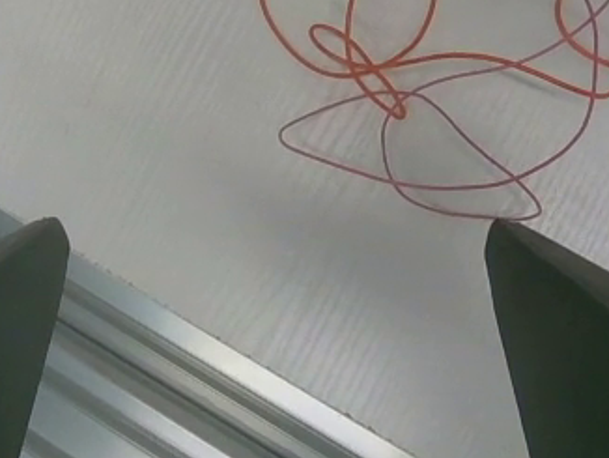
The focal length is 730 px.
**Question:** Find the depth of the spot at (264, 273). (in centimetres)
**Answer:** 30.4 centimetres.

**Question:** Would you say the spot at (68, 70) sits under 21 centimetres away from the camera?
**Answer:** No.

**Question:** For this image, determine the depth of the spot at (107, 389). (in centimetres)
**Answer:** 31.9 centimetres.

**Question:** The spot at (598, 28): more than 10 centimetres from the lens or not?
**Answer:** Yes.

